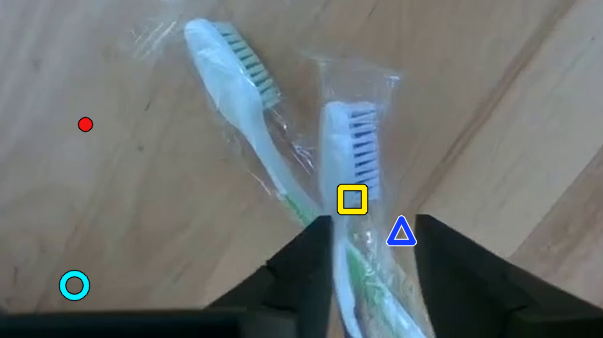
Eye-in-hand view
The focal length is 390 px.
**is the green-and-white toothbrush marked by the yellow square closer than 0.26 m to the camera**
Yes.

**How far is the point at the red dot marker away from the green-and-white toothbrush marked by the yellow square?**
0.086 m.

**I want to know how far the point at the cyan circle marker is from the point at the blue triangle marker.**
0.118 m.

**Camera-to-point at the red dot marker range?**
0.125 m.

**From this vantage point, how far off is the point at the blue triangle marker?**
0.137 m.

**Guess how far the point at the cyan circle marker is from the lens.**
0.145 m.

